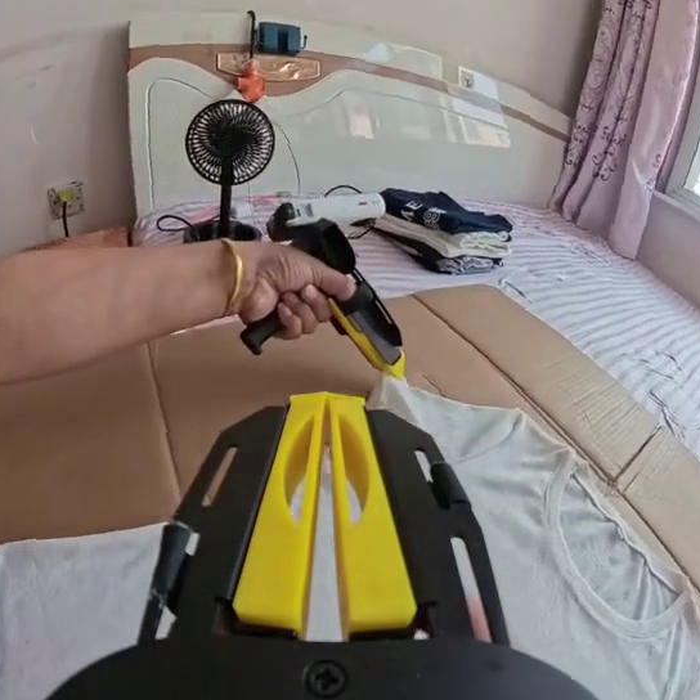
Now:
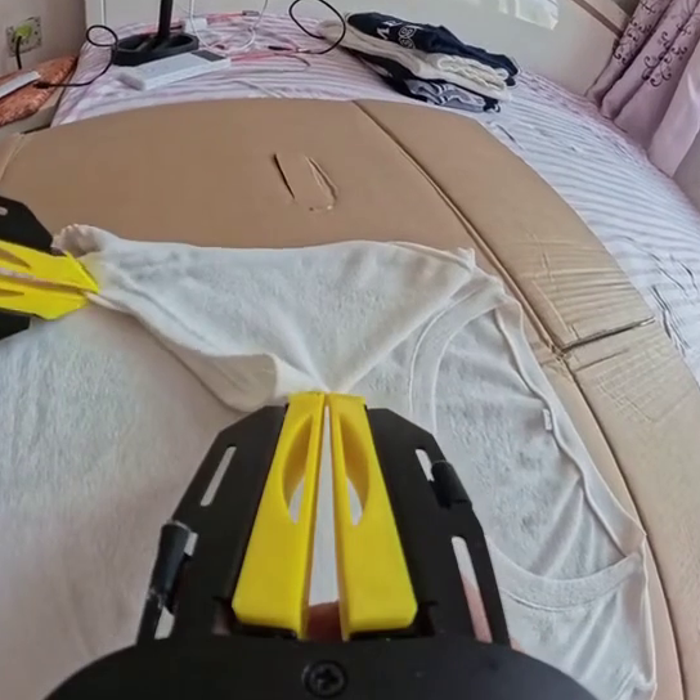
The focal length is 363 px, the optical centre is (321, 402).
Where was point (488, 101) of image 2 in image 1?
[495, 260]
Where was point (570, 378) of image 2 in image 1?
[622, 499]
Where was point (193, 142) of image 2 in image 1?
[330, 362]
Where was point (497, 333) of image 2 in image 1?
[579, 487]
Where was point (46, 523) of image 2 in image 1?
hidden
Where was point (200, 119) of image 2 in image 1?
[318, 333]
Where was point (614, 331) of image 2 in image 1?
[638, 451]
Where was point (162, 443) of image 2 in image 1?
hidden
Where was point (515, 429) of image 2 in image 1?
[605, 544]
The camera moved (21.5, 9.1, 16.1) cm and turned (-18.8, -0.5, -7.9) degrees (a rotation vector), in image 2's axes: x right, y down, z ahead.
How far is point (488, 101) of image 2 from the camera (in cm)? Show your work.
In image 1: (495, 260)
Lens distortion: too large to triangulate
Depth by eye ≈ 69.1 cm
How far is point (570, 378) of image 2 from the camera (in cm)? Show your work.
In image 1: (622, 499)
Lens distortion: too large to triangulate
Depth by eye ≈ 33.1 cm
